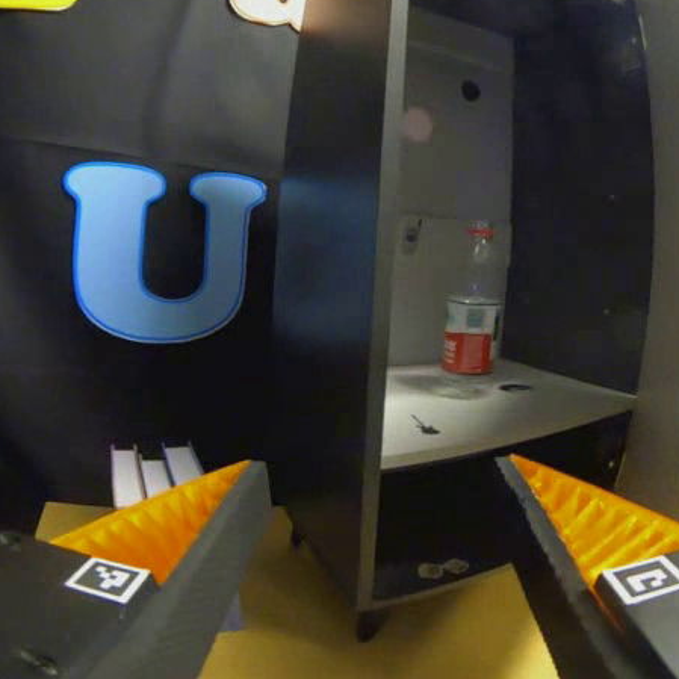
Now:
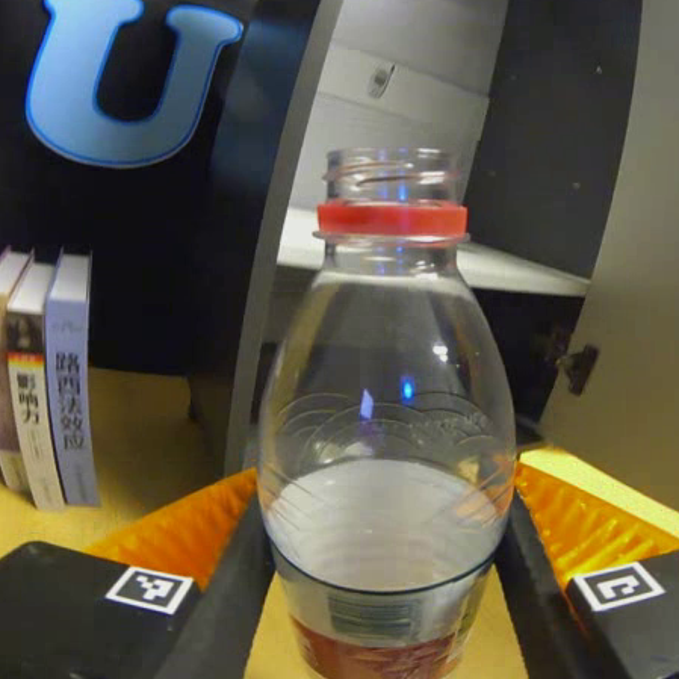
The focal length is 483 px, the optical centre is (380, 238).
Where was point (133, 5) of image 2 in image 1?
[155, 180]
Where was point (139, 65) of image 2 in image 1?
[176, 242]
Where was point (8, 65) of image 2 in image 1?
[47, 257]
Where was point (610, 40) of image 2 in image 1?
[621, 164]
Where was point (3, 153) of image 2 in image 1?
[70, 341]
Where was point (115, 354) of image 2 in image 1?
hidden
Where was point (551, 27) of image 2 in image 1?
[561, 148]
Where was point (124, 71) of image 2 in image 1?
[163, 250]
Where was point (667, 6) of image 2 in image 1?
[673, 127]
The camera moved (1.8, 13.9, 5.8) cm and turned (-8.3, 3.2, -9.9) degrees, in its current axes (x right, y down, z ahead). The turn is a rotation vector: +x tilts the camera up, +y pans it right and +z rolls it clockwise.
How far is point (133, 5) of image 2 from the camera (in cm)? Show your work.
Same point in image 1: (155, 180)
Lens distortion: too large to triangulate
Depth ≈ 57.5 cm
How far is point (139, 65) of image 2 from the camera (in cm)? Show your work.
Same point in image 1: (176, 242)
Lens distortion: too large to triangulate
Depth ≈ 60.6 cm
